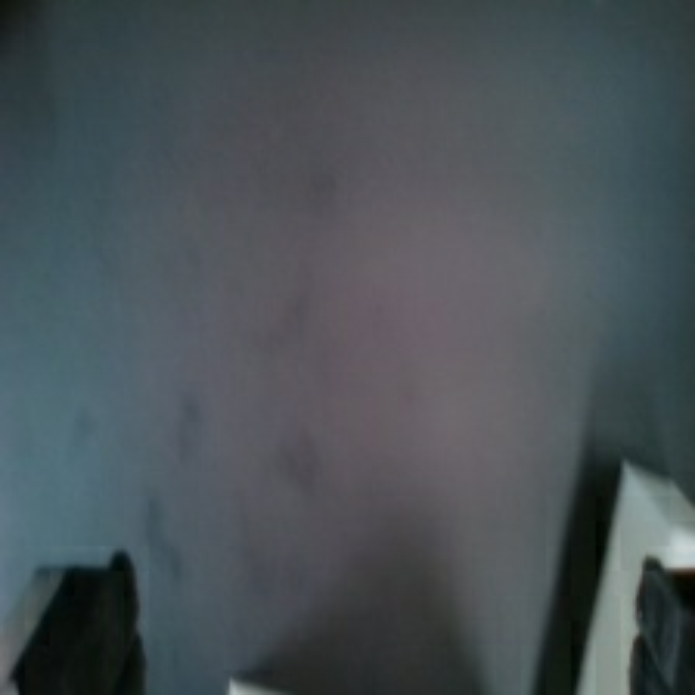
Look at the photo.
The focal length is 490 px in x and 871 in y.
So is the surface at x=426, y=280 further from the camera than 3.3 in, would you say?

yes

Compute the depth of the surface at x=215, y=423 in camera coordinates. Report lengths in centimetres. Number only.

18.2

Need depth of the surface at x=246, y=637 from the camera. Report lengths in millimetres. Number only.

195

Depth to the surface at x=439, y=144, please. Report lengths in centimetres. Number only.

17.1

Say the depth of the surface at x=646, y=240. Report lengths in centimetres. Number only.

17.9

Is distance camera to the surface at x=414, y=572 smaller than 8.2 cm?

no

